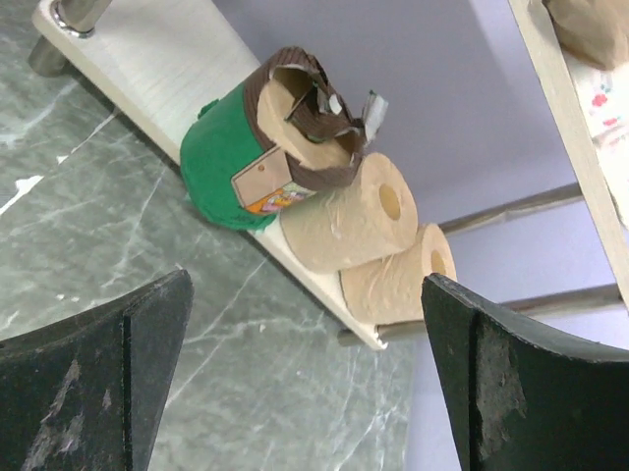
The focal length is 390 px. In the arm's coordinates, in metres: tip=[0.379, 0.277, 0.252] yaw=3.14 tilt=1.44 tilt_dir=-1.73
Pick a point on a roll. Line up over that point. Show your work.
Roll: pixel (361, 223)
Spot straight below the gripper: (79, 352)
Error right in the picture ~ 0.157 m
Error up in the picture ~ 0.120 m
Picture right, in the arm's axes = (cos(yaw), sin(yaw)) = (cos(3.14), sin(3.14)) = (-1.000, 0.002)
Picture up, in the arm's axes = (-sin(yaw), cos(yaw)) = (-0.002, -1.000)
Move = error right * picture right + error up * picture up = 0.157 * (-1.000, 0.002) + 0.120 * (-0.002, -1.000) = (-0.157, -0.120) m
New position = tip + move = (0.379, 0.277) + (-0.157, -0.120) = (0.222, 0.157) m
Distance to move = sqrt((-0.157)**2 + (-0.120)**2) = 0.198 m
Lined up already (within 0.02 m)? 0.198 >= 0.02, so no
